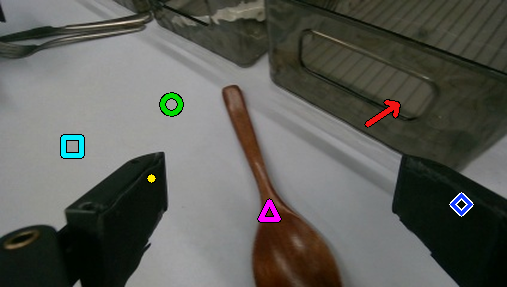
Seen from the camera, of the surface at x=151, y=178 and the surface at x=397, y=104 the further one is the surface at x=397, y=104.
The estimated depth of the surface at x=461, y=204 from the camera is 63 mm.
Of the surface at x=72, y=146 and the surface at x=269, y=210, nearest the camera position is the surface at x=269, y=210.
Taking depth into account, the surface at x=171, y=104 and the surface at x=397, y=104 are 171 mm apart.
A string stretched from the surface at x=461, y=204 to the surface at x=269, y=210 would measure 99 mm.
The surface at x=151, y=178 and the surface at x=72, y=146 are 188 mm apart.
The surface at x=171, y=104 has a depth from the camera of 224 mm.
